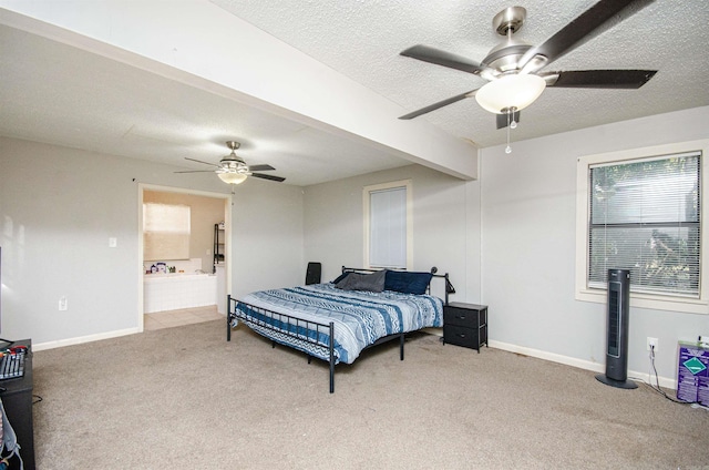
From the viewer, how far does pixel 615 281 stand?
9.77 ft

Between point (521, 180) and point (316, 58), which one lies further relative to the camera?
point (521, 180)

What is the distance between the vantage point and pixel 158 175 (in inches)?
190

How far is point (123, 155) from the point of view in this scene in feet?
14.8

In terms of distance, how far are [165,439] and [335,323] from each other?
1.50m

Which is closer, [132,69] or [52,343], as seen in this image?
[132,69]

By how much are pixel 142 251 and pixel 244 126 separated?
8.79ft

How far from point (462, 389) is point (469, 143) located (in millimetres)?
2730

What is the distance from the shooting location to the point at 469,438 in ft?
7.11

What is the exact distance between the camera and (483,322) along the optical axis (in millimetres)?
3984

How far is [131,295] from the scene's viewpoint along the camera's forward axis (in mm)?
4559

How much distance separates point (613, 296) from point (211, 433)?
351 cm

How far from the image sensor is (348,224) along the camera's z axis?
230 inches

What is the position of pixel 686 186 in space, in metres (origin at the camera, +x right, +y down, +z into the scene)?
(3.01, -0.44, 2.97)

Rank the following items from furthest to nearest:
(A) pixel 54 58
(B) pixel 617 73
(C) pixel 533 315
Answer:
(C) pixel 533 315
(A) pixel 54 58
(B) pixel 617 73

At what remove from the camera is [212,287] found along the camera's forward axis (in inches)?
265

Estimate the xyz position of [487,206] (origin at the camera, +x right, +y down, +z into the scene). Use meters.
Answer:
(1.68, -0.36, 4.12)

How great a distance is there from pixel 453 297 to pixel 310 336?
2180mm

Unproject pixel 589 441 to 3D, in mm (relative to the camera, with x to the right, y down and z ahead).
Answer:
(1536, 1348, 2137)

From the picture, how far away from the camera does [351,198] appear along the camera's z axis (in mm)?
5801

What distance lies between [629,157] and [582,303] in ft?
4.97

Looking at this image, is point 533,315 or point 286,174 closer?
point 533,315

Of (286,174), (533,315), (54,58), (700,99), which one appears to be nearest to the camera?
(54,58)
